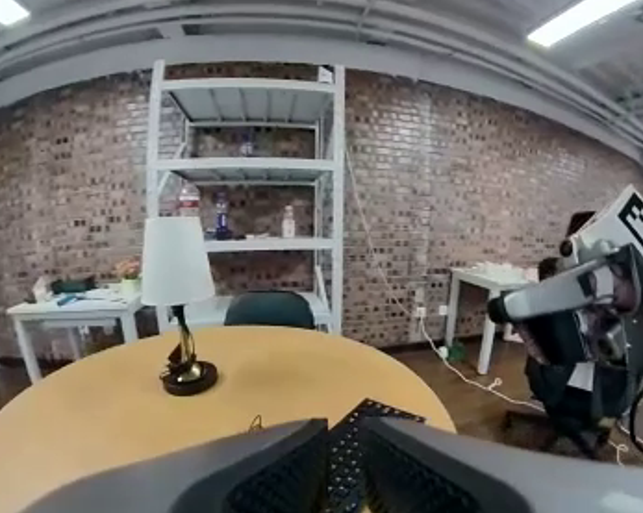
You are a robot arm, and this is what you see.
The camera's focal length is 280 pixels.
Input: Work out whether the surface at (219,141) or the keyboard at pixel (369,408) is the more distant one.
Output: The surface at (219,141).
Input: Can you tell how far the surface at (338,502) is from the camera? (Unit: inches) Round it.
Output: 11 in.
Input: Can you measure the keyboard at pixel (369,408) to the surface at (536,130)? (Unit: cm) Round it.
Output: 312 cm.
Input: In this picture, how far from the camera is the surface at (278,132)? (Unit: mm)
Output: 1981 mm.
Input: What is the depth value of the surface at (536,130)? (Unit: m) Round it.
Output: 2.26 m.
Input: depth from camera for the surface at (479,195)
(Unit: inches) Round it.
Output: 88 in.
